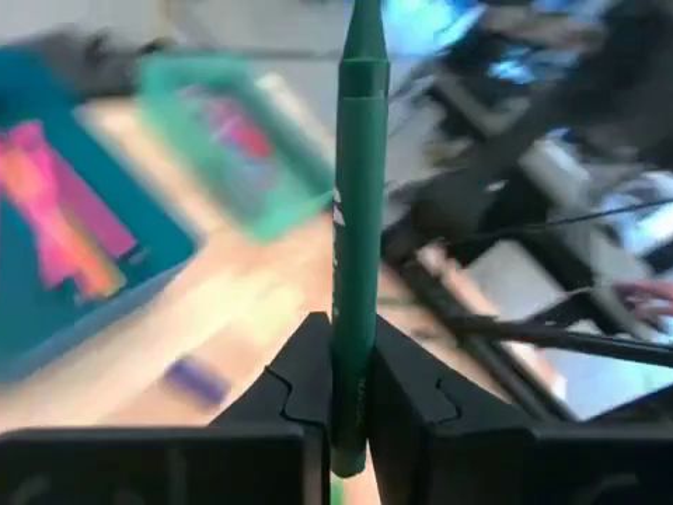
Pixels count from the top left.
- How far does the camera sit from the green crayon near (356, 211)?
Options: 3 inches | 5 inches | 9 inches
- 3 inches
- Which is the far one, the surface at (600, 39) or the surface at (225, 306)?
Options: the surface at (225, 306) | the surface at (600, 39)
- the surface at (225, 306)
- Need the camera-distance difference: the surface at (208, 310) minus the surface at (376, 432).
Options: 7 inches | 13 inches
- 13 inches
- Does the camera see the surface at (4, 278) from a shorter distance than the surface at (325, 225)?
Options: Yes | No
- Yes
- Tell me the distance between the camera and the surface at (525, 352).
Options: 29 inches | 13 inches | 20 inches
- 29 inches
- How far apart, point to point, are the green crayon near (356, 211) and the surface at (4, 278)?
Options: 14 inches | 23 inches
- 14 inches
